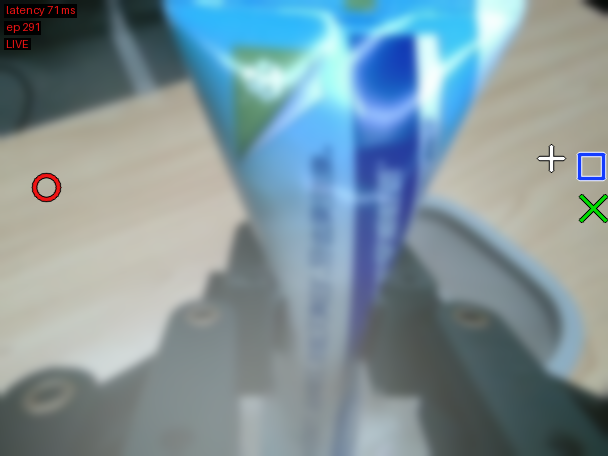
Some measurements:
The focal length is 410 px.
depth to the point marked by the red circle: 11.1 inches.
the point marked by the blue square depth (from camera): 13.3 inches.
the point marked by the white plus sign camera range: 13.4 inches.
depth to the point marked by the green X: 12.4 inches.
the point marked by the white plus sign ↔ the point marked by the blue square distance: 1.2 inches.
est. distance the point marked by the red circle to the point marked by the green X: 15.6 inches.
